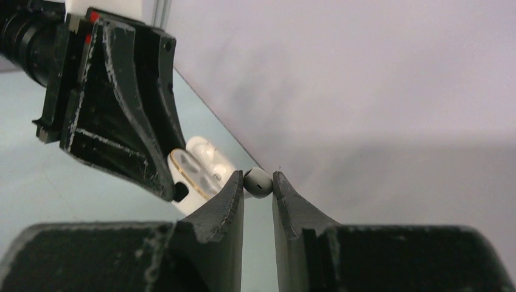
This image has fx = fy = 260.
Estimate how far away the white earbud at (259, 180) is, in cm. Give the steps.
Physical size ≈ 1.4 cm
Endpoints: (249, 192), (267, 173)
Apparent size = sqrt((267 - 249)^2 + (192 - 173)^2) = 26 px
Depth = focal length * physical size / apparent size = 260 * 1.4 / 26 = 14.0 cm
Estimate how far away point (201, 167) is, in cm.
20.0
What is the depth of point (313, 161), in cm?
58.7
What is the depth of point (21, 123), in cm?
49.7
